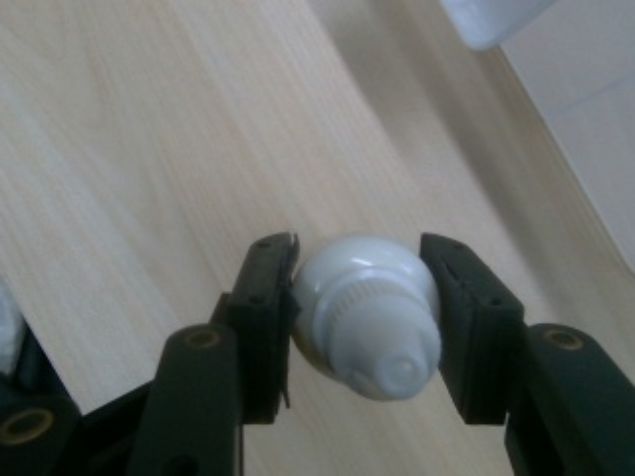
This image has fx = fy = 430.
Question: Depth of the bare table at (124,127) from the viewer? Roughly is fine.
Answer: 7 inches

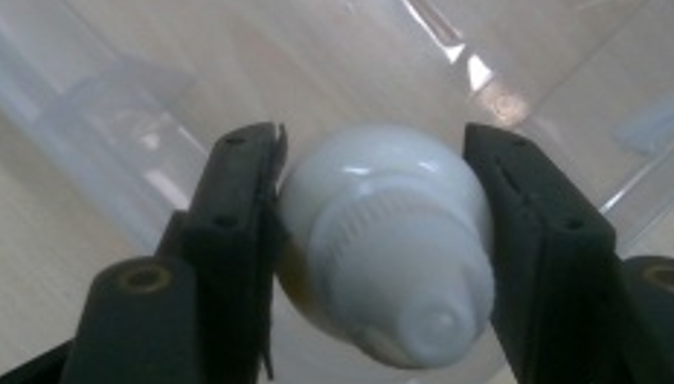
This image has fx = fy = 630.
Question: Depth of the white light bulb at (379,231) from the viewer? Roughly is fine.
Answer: 3 inches

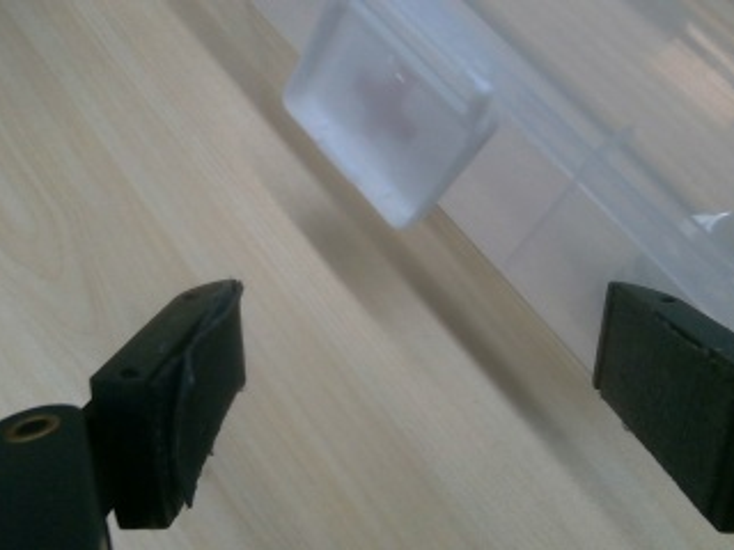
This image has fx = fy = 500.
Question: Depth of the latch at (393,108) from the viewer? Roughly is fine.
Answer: 6 inches

